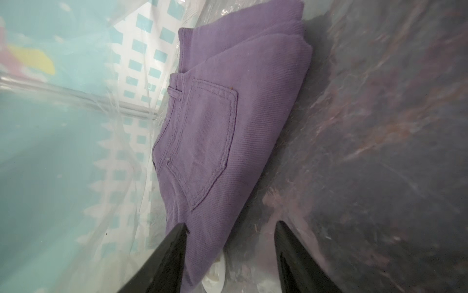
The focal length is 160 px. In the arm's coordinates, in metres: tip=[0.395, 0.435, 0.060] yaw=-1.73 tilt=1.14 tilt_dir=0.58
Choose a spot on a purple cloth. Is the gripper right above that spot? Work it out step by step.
Purple cloth: pixel (233, 90)
Spot straight below the gripper: (282, 226)
Offset right in the image ~ -0.017 m
Offset up in the image ~ 0.103 m
Image right, in the arm's axes = (cos(yaw), sin(yaw)) = (cos(-1.73), sin(-1.73)) = (-0.159, -0.987)
Image up, in the arm's axes = (-sin(yaw), cos(yaw)) = (0.987, -0.159)
Move = offset right * image right + offset up * image up = -0.017 * (-0.159, -0.987) + 0.103 * (0.987, -0.159) = (0.104, 0.000) m
New position = tip + move = (0.395, 0.435) + (0.104, 0.000) = (0.499, 0.435) m
Distance to move = sqrt(0.104**2 + 0.000**2) = 0.104 m
Lined up (within 0.02 m)? 0.104 >= 0.02, so no
